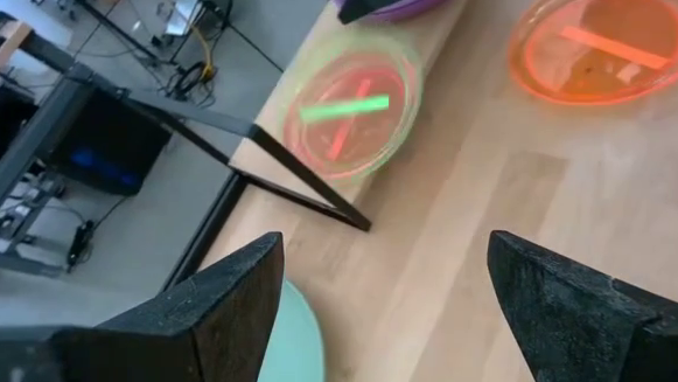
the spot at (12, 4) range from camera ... 2.75 metres.
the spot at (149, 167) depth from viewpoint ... 2.41 metres.
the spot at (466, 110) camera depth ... 0.38 metres.
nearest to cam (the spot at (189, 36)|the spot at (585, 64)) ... The spot at (585, 64).
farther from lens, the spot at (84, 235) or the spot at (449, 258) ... The spot at (84, 235).
